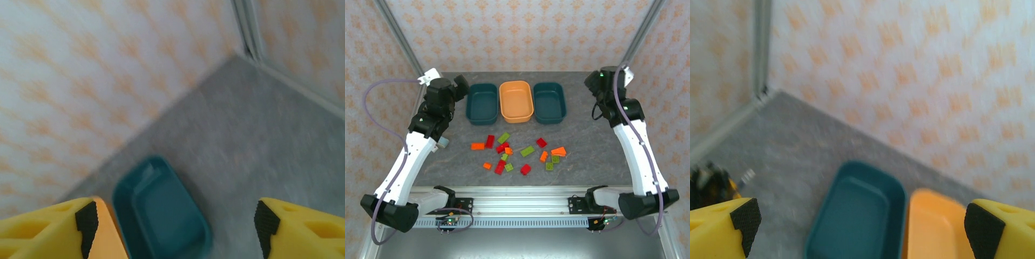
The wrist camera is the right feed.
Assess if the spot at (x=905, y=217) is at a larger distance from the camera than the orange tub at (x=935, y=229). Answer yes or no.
no
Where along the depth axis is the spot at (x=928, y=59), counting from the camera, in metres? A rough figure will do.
~0.46 m
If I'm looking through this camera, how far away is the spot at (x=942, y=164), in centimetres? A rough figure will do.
~62 cm
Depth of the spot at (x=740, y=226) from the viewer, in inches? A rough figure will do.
~3 in
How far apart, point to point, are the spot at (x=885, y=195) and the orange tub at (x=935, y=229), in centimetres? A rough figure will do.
~14 cm
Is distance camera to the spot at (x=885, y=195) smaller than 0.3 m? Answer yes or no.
no
